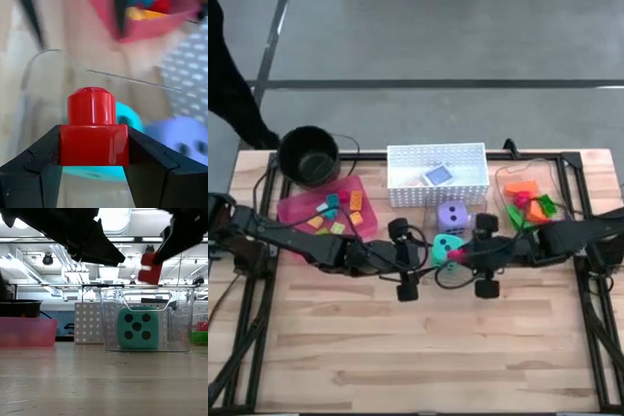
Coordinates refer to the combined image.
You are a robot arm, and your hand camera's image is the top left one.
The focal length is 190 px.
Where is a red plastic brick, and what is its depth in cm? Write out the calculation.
Pixel: (94, 130)
Opposite edges: (94, 86), (94, 165)
Apparent span = 165 - 86 = 79 px
Physical span ≈ 4.0 cm
Distance = focal length · physical span / apparent span = 190 · 4.0 / 79 = 9.6 cm
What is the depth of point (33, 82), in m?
0.289
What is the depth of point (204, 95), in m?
0.270
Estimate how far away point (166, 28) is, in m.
0.382
